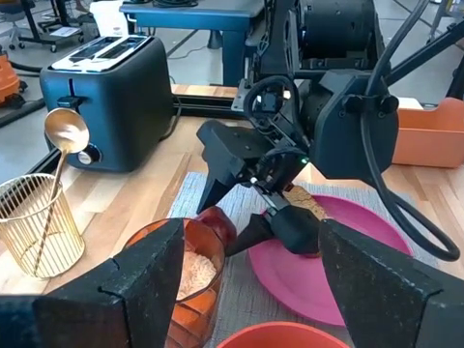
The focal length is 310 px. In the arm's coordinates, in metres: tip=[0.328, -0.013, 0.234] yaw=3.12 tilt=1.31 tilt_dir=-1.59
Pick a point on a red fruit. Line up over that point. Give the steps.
Red fruit: at (217, 220)
Going straight down, the gripper lands: below the picture
Error right in the picture: about -0.017 m
Error up in the picture: about 0.189 m
Picture right, in the arm's axes = (cos(yaw), sin(yaw)) = (cos(3.12), sin(3.12)) = (-1.000, 0.022)
Picture up, in the arm's axes = (-sin(yaw), cos(yaw)) = (-0.022, -1.000)
Move = error right * picture right + error up * picture up = -0.017 * (-1.000, 0.022) + 0.189 * (-0.022, -1.000) = (0.013, -0.189) m
Goal = tip + move = (0.328, -0.013) + (0.013, -0.189) = (0.341, -0.202) m
Length of the move = sqrt(0.013^2 + (-0.189)^2) = 0.189 m
Lined up to begin with (within 0.02 m)? 0.189 >= 0.02, so no
